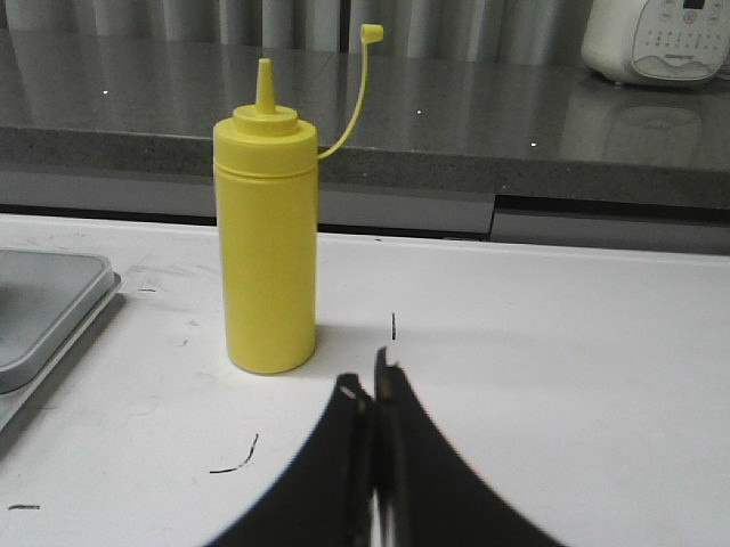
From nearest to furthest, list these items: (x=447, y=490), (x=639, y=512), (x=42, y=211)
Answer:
1. (x=447, y=490)
2. (x=639, y=512)
3. (x=42, y=211)

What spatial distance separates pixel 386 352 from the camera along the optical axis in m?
0.40

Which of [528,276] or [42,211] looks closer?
[528,276]

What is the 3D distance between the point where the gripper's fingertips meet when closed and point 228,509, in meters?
0.21

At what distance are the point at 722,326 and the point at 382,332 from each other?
28.4cm

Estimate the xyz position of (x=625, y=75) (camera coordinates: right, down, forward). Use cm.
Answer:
(41.1, -28.7, 88.1)

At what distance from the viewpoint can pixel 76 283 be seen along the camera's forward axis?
0.41 metres

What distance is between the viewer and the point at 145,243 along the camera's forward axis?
0.55 metres

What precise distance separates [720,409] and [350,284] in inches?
11.36

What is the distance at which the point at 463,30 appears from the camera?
1.09 m

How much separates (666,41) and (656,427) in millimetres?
699

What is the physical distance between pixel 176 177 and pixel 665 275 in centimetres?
49.1

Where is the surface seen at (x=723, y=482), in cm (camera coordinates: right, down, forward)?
(20.6, 12.7, 32.2)

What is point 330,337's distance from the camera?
16.89 inches

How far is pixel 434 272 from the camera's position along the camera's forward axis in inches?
20.73

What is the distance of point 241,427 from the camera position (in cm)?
34.2

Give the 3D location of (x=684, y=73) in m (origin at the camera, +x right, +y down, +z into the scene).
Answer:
(0.491, -0.284, 0.861)

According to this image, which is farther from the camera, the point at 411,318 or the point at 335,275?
the point at 335,275

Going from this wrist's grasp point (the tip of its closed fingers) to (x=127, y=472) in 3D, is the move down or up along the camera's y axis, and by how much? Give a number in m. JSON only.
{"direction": "down", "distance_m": 0.084}

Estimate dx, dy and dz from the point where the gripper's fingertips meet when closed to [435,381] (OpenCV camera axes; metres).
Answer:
(0.048, 0.052, 0.274)

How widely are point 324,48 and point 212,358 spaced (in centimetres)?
84.6

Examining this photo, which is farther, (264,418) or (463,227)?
(463,227)

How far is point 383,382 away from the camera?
0.11 m

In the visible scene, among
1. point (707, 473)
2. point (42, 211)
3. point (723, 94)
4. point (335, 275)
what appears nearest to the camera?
point (707, 473)

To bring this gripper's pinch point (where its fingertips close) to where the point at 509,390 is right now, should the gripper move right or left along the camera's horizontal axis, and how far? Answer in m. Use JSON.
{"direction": "right", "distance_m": 0.098}

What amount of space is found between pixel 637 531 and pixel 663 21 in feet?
2.57

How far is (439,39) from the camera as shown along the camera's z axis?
1.10 meters
